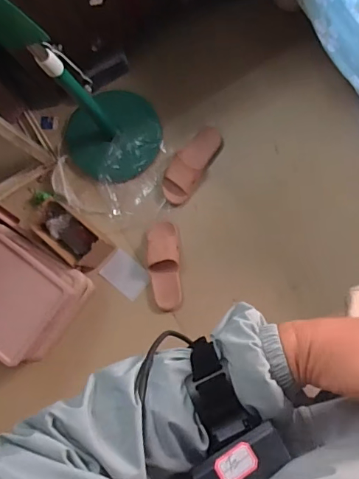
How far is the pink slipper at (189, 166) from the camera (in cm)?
134.1
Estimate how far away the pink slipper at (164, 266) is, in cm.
131.7
